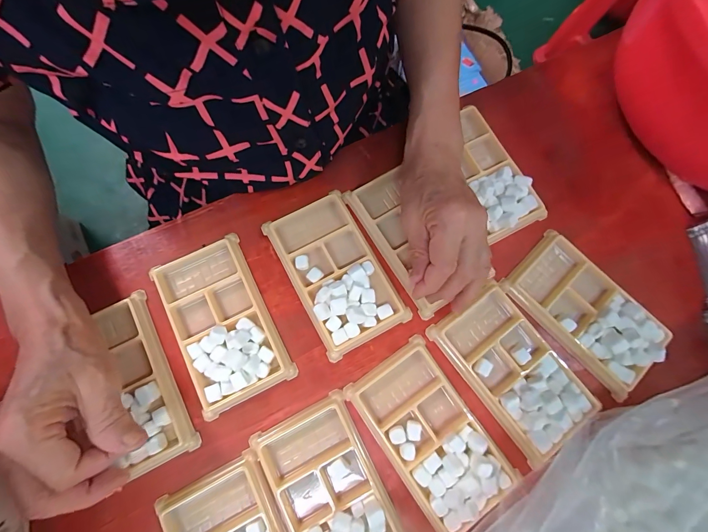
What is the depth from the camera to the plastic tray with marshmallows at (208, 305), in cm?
27.1
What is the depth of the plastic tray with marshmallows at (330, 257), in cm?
28.3
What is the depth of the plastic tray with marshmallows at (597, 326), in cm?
27.6
